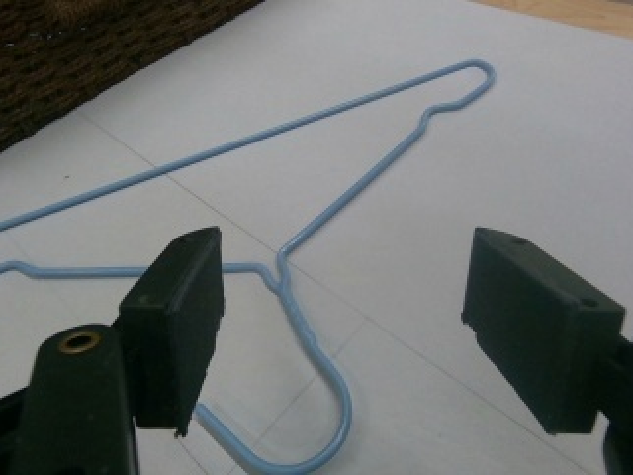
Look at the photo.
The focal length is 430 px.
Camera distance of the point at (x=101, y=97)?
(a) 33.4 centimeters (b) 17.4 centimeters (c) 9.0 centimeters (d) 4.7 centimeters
(a)
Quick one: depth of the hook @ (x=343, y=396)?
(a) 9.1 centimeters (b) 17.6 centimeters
(b)
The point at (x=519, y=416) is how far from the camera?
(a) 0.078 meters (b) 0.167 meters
(b)
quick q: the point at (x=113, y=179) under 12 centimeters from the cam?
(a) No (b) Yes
(a)
